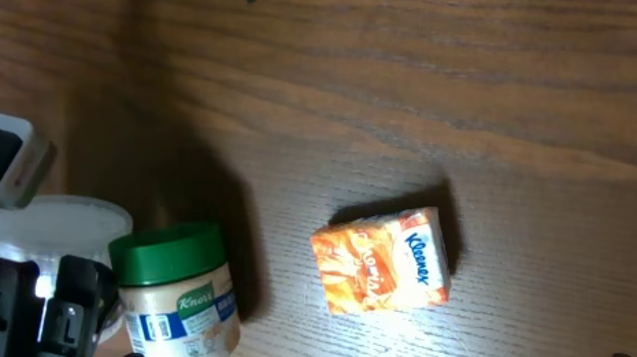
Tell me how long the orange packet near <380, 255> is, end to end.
around 0.07 m

